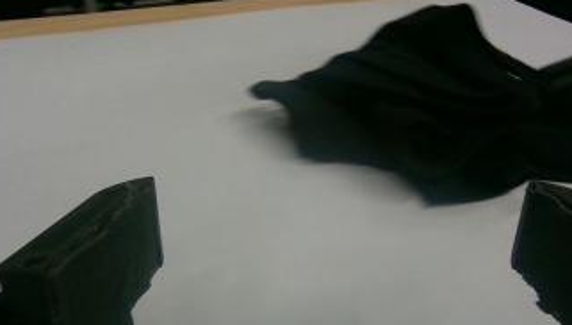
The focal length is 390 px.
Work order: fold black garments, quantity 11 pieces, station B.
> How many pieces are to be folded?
11 pieces
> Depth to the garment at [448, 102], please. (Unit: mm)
I'd say 238 mm.
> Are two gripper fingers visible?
Yes, both are visible.
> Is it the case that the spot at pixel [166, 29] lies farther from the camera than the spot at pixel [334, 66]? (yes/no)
yes
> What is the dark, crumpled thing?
A piece of dark cloth.
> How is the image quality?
The image is dim and somewhat blurry.
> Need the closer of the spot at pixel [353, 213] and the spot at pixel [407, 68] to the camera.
Should be the spot at pixel [353, 213].
